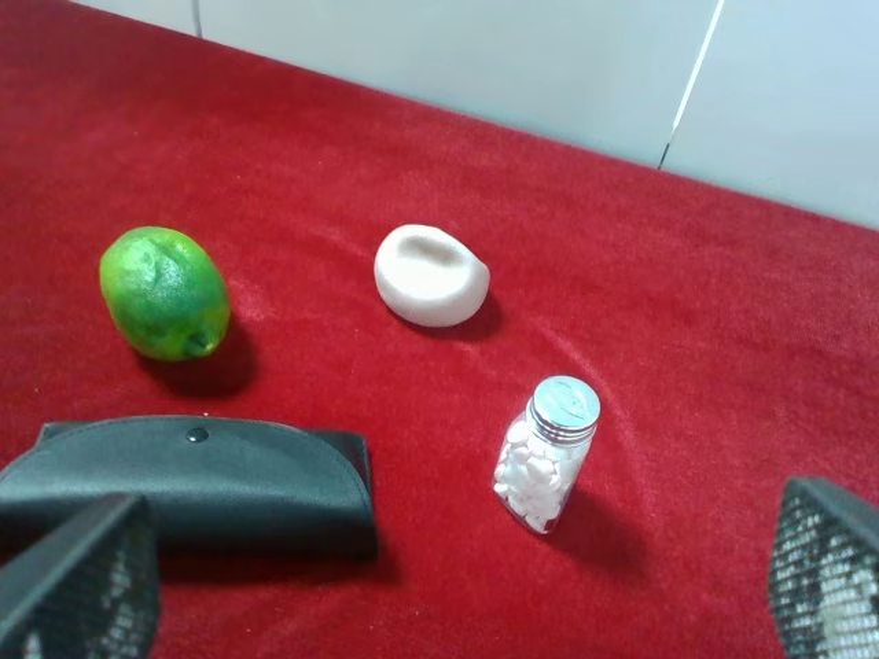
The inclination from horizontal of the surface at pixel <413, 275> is 23°.
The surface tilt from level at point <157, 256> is 3°.
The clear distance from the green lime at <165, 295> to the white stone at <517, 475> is 7 inches.
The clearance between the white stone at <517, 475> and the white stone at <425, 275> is 5 inches.
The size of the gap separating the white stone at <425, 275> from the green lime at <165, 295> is 4 inches.
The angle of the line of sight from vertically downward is 43°.
